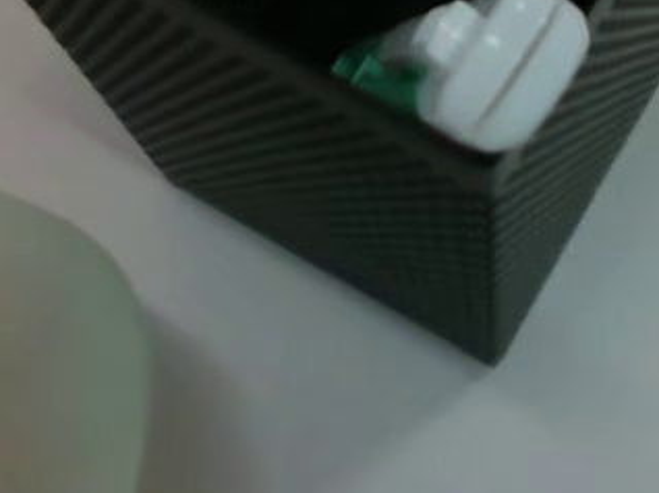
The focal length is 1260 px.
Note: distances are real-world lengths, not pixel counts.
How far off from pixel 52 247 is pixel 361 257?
0.046 m

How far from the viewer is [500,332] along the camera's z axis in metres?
0.198

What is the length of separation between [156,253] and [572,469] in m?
0.085

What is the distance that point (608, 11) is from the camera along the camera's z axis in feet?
0.428

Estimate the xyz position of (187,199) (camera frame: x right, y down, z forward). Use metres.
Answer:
(-0.026, -0.009, 0.239)

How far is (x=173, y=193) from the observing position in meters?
0.240

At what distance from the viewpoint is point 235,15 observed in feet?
0.748

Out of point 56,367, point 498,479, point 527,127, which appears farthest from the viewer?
point 498,479

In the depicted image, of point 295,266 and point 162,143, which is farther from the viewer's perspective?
point 295,266

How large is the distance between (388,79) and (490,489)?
0.100 meters

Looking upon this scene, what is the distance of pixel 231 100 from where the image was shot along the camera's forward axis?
15.3 centimetres

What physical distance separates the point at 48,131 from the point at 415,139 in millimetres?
137

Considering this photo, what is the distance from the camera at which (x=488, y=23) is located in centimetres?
11.1

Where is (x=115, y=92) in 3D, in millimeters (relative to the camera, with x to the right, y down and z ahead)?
(-31, -23, 187)

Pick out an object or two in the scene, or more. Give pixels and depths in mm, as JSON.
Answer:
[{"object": "white-capped glue stick", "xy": [492, 71], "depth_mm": 110}]

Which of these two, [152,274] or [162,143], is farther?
[152,274]

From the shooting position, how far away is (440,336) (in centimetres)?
22.4

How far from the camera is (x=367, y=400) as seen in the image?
0.739 ft
